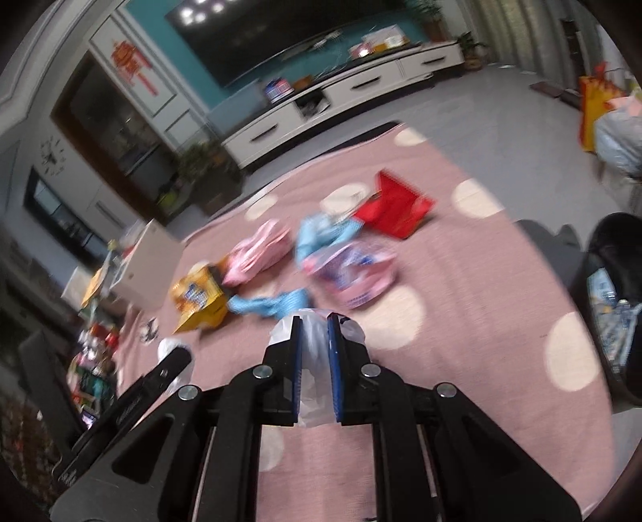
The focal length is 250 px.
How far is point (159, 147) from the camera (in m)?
2.631
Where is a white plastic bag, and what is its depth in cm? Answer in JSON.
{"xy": [315, 408], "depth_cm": 11.4}
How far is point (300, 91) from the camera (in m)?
1.424
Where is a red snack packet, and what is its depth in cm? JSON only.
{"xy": [397, 209], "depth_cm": 25.5}
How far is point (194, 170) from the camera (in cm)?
178.2
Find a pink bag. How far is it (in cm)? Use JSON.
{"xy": [257, 252], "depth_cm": 30.1}
